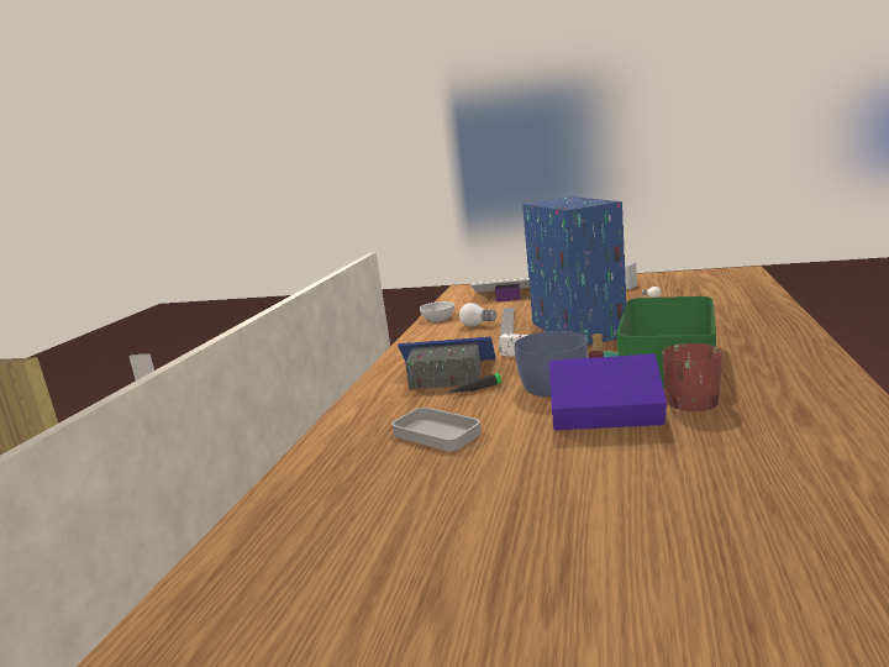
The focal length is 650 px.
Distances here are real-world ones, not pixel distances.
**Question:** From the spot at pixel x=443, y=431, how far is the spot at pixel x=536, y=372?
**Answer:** 17.7 cm

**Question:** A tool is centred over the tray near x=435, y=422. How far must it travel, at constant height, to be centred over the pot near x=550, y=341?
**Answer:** 23.1 cm

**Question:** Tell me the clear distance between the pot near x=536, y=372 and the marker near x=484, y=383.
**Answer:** 3.4 cm

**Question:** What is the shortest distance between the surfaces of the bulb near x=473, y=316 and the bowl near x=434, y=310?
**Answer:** 5.3 cm

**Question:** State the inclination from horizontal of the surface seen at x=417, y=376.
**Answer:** 90 deg

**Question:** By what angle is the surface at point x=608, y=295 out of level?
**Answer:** 90 deg

